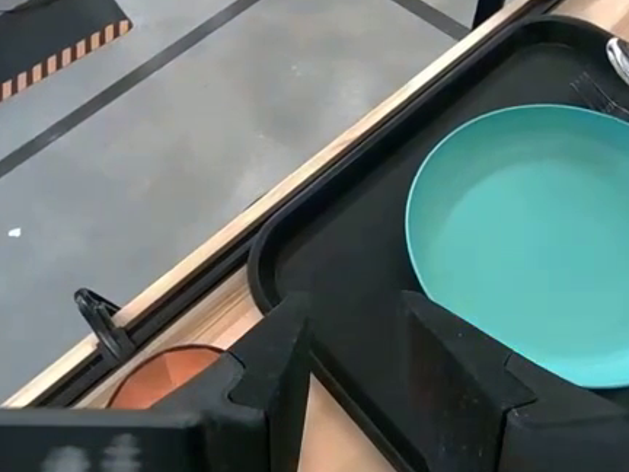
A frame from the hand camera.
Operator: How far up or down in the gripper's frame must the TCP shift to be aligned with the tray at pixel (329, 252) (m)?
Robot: down 0.111 m
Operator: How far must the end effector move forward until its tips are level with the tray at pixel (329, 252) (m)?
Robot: approx. 0.308 m
